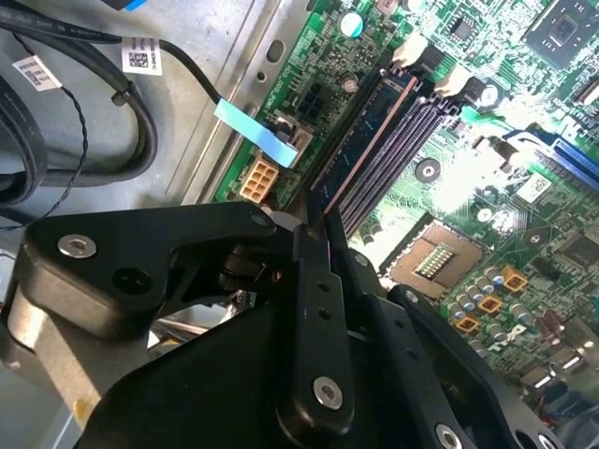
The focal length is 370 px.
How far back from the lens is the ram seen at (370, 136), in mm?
The depth is 134 mm.
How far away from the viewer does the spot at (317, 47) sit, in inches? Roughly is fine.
That's 6 in.
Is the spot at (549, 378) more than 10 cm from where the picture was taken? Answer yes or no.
yes
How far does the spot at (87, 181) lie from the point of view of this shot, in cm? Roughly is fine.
The depth is 17 cm.
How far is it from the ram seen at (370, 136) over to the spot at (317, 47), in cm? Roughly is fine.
Around 4 cm.
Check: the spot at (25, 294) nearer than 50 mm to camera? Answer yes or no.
no
